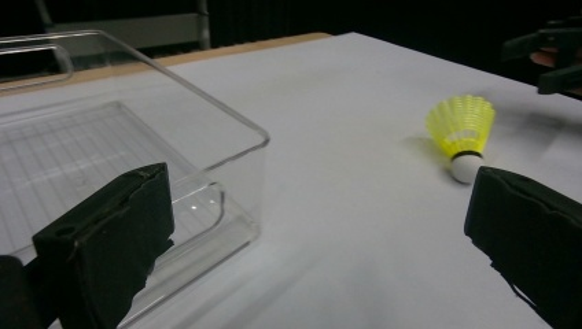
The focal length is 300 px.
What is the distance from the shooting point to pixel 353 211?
22.9 centimetres

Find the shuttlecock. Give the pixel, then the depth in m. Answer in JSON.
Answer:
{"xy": [461, 130], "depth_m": 0.279}

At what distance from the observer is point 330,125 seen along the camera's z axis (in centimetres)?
33.1

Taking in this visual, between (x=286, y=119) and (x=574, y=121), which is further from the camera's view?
(x=574, y=121)

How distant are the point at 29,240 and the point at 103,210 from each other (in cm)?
17.4

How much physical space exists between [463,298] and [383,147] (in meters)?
0.161

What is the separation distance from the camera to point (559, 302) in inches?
2.47

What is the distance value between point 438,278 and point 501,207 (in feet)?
0.447

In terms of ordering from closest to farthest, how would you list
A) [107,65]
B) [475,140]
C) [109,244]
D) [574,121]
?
[109,244], [475,140], [107,65], [574,121]

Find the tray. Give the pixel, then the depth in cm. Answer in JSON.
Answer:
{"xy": [103, 137], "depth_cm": 27.3}

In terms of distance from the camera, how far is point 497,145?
0.339 m

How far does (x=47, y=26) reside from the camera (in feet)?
4.003

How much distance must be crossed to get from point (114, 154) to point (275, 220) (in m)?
0.154

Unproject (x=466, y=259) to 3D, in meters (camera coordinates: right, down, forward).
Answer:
(0.122, 0.067, 0.205)

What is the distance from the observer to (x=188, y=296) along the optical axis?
163 millimetres

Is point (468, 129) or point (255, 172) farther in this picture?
point (468, 129)

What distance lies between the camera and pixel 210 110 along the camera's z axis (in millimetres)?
196

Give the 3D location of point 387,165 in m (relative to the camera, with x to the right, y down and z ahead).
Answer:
(0.094, 0.001, 0.283)

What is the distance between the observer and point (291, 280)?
7.01 inches
